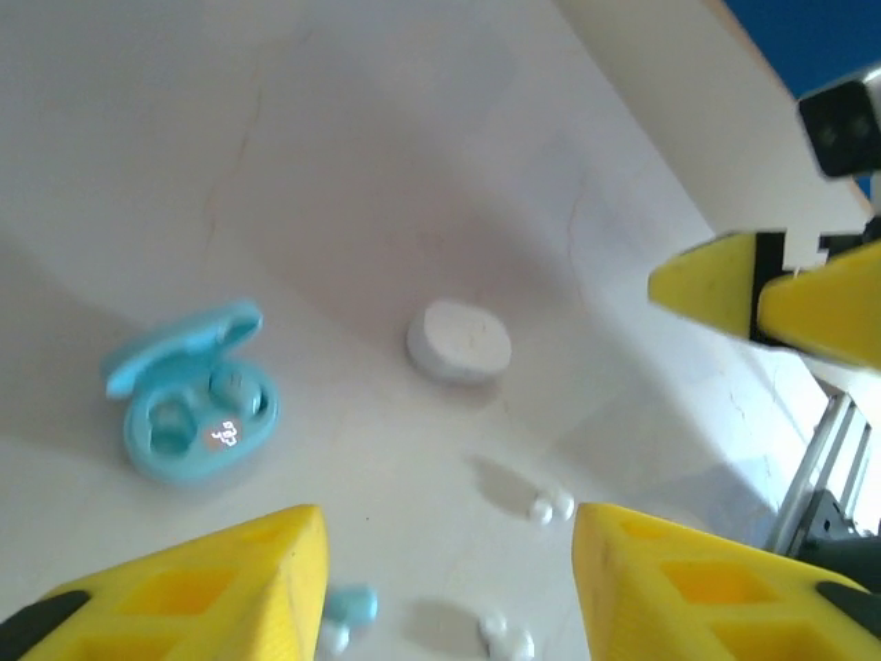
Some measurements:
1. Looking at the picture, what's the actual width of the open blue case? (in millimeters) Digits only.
54
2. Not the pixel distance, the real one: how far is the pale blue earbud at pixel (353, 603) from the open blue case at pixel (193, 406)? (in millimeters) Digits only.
99
